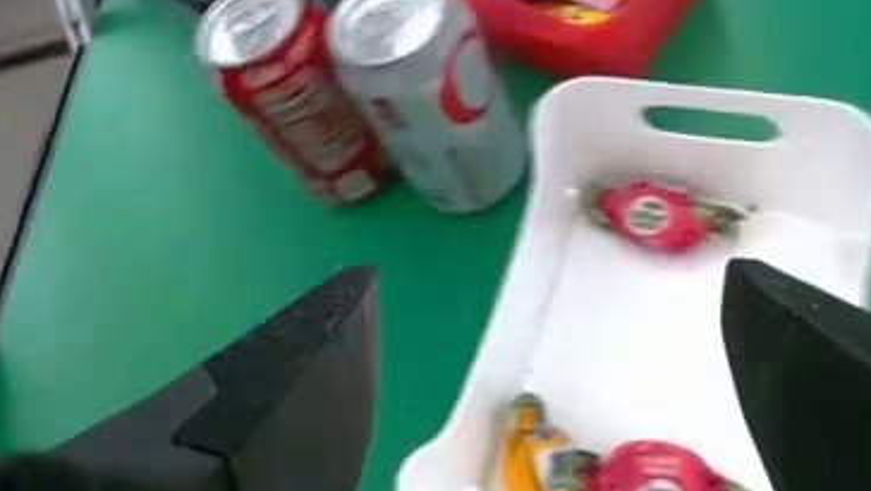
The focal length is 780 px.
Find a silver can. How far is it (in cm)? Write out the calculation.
Position in the image: (419, 80)
Opposite edges: (368, 122), (488, 62)
Span in the image = sqrt((488 - 368)^2 + (122 - 62)^2) = 134 px
Actual span: about 5.9 cm
Distance from the camera = focal length * actual span / span in the image = 780 * 5.9 / 134 = 34.3 cm
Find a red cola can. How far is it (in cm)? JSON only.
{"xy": [262, 44], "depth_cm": 34.3}
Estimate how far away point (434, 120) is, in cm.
34.0
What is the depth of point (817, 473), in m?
0.08
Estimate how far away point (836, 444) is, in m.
0.08
